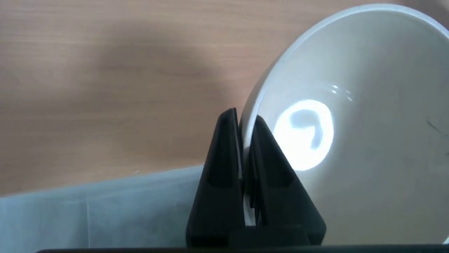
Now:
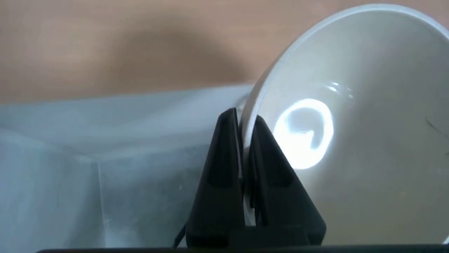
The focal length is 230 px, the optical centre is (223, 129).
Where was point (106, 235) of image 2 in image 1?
out of view
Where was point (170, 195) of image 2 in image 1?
[160, 232]
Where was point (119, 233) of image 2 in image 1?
out of view
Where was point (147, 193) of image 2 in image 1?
[137, 231]
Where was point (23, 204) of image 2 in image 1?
out of view
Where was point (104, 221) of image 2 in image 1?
out of view
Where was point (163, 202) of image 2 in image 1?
[153, 239]
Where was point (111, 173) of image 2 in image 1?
[100, 211]
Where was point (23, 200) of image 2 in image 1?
out of view
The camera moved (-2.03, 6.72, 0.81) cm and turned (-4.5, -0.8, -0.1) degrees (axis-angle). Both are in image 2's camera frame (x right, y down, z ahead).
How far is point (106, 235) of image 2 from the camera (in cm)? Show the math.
Same point in image 1: out of view, so can't triangulate
Estimated depth: about 84.0 cm
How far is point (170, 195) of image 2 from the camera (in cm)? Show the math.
Same point in image 1: (160, 232)
Lens distortion: small
With the camera's turn undone = (160, 232) rotated by (4.5, 0.8, 0.1) degrees = (165, 211)
Shift in y = 211 - 195 = 16 px
Pixels from centre = 211 - 129 = 82 px
Depth = (focal length * move down - pixels from centre * move ahead) / shift = (230 * 6.72 - 82 * 0.81) / 16 = (1545.6 - 66.42) / 16 = 1479.18 / 16 = 92.4 cm
